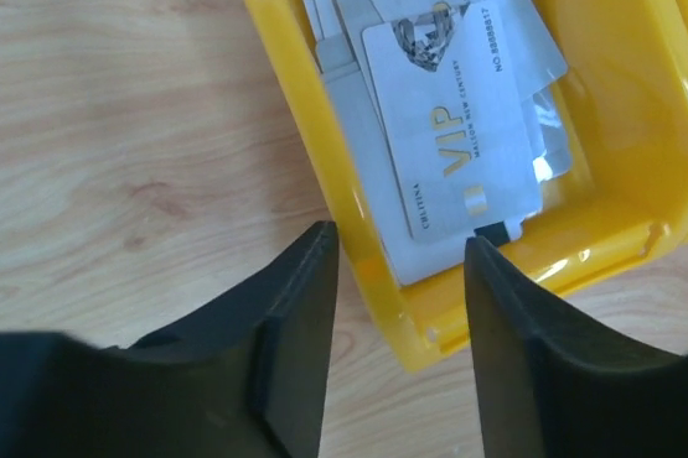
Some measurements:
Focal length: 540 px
<question>Compute the real length of the thin card at (x=443, y=72). In mm, please. Just the number.</question>
<answer>84</answer>
<question>teleop here, will the thin card at (x=443, y=72) fit between the pads at 100 mm open? Return a boolean.</question>
<answer>true</answer>
<question>Estimate how far the thin card at (x=443, y=72) lies from the yellow bin at (x=647, y=115) in the physical scene. In mm, please. Just the number.</question>
<answer>74</answer>
<question>What's the distance to the thin card at (x=443, y=72) from the camera position? In mm, please. Just the number.</question>
<answer>204</answer>
